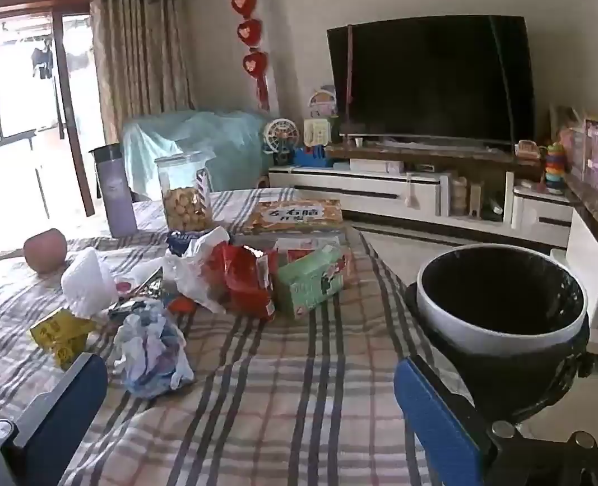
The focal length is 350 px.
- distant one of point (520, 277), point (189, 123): point (189, 123)
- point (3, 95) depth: 2.36 m
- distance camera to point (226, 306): 0.37 m
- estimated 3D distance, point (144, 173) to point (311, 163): 1.20 m
